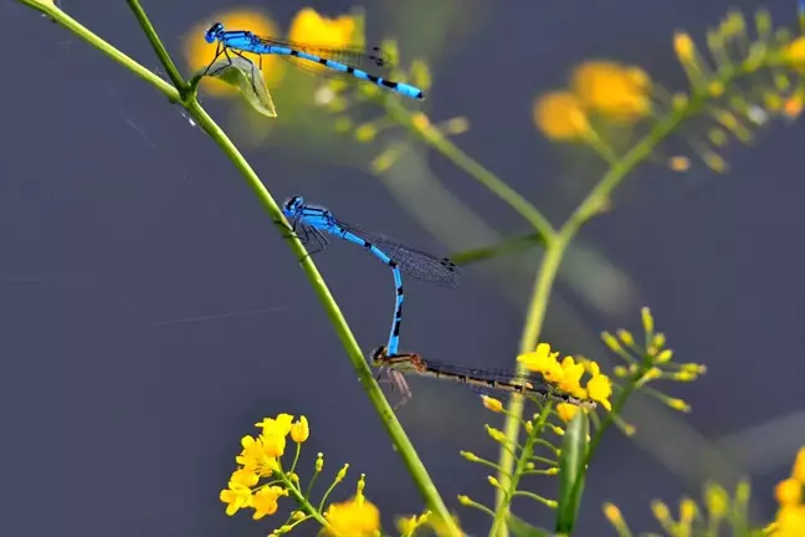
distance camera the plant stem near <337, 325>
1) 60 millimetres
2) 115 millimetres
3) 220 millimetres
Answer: 3) 220 millimetres
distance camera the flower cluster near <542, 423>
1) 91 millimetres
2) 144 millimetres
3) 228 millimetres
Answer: 3) 228 millimetres
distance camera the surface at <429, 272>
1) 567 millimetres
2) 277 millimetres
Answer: 2) 277 millimetres
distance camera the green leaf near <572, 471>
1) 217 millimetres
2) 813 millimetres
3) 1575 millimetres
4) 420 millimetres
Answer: 1) 217 millimetres
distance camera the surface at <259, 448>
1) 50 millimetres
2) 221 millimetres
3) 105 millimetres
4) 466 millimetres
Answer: 2) 221 millimetres
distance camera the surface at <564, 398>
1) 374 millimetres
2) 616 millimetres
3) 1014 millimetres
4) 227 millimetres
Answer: 4) 227 millimetres
